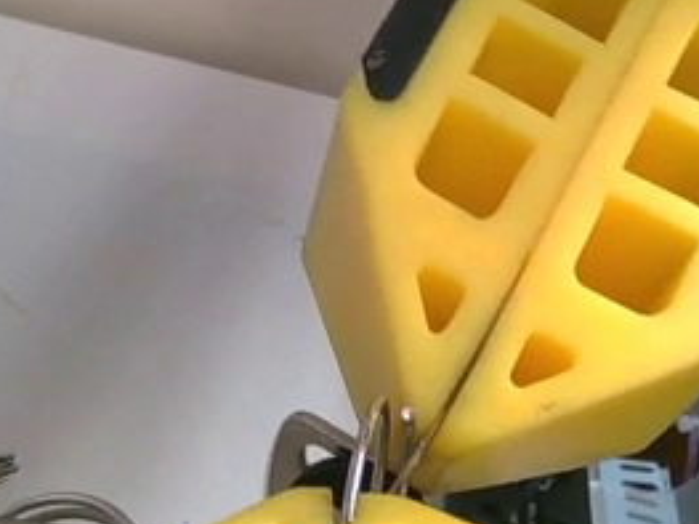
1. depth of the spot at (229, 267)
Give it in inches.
24.6 in
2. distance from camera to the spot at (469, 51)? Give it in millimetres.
113 mm
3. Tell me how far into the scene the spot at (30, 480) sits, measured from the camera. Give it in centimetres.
47.8 cm
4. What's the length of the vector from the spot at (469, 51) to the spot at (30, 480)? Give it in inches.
16.3 in
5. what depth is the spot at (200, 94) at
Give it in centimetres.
77.2 cm
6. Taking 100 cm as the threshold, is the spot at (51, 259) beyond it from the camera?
no
